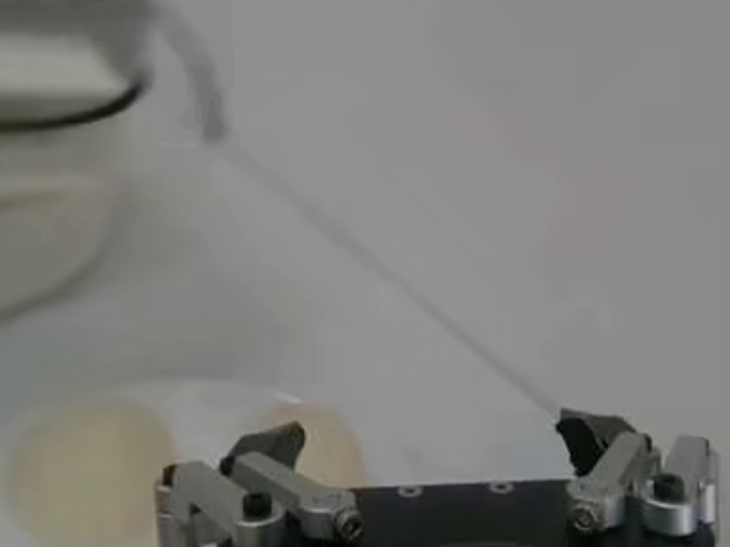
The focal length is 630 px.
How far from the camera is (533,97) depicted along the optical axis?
21.16 inches

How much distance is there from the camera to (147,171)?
2.289 feet

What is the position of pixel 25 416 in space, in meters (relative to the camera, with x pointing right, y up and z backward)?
(-0.203, -0.086, -0.384)

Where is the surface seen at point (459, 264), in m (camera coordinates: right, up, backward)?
(0.095, 0.008, -0.623)

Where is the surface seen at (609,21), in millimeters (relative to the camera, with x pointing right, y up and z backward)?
(193, 199, -486)

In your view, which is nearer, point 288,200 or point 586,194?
point 586,194

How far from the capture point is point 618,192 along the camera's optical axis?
512 mm

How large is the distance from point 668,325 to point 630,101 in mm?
188

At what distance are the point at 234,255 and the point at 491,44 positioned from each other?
0.314m

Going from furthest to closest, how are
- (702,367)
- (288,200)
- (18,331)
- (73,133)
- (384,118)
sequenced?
(288,200)
(384,118)
(702,367)
(18,331)
(73,133)

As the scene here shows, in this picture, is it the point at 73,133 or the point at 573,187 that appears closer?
the point at 73,133

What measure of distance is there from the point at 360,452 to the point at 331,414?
1.59 inches

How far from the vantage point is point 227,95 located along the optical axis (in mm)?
762

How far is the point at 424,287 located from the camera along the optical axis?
65.5cm

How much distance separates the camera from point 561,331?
57.3 centimetres

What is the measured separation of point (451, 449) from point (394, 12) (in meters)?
0.406

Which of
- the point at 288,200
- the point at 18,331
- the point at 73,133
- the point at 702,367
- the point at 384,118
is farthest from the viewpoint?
the point at 288,200

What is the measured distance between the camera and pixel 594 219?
531 millimetres

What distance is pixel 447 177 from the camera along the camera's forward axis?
1.993 ft

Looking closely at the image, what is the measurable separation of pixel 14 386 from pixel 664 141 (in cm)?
49.4

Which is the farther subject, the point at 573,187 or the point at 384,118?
the point at 384,118

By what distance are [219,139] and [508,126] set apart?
0.389 metres

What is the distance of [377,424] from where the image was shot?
50.4 cm
